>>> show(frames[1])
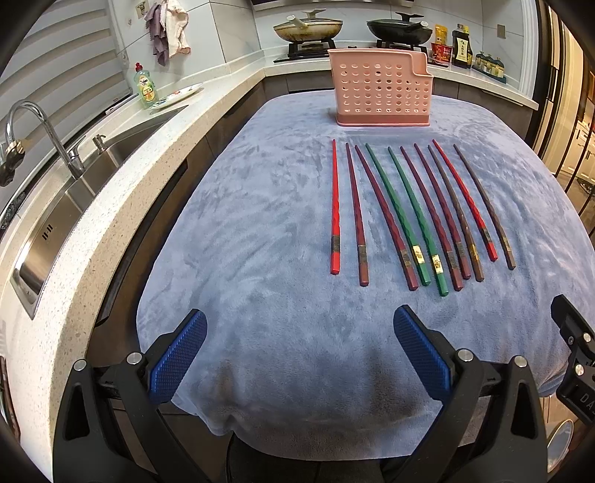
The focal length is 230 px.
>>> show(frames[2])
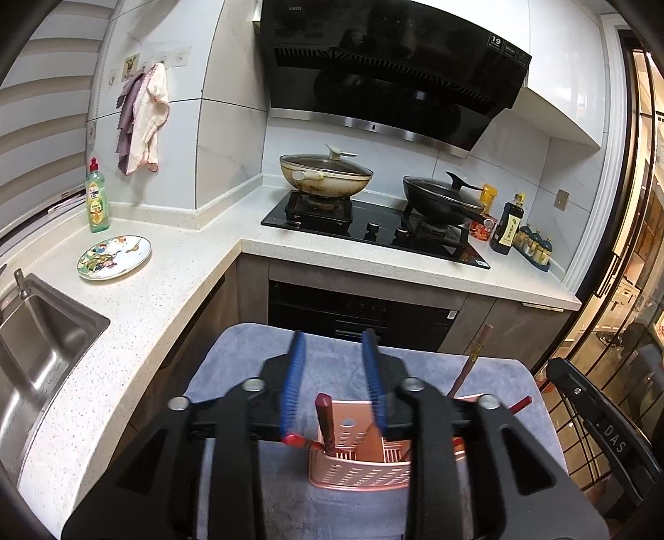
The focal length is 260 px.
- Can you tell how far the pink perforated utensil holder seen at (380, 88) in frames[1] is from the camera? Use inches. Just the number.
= 12.0
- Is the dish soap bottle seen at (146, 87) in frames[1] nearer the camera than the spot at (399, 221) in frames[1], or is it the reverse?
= spot at (399, 221) in frames[1]
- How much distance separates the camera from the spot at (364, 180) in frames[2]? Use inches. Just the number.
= 30.3
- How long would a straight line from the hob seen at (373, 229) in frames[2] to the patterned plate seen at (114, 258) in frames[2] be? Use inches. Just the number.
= 28.2
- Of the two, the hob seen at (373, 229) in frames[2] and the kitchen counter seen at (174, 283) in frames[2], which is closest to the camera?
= kitchen counter
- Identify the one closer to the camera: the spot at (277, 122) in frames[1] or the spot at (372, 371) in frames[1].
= spot at (372, 371) in frames[1]
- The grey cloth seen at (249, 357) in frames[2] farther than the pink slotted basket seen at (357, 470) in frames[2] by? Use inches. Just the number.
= 8.9
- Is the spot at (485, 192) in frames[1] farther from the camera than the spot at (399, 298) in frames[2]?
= no
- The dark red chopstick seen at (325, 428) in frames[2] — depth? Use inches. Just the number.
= 5.1
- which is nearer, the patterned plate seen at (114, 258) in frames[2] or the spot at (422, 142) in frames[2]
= patterned plate seen at (114, 258) in frames[2]
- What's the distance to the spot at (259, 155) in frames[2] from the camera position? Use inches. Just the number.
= 39.8
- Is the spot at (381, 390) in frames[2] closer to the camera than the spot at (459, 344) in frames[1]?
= yes
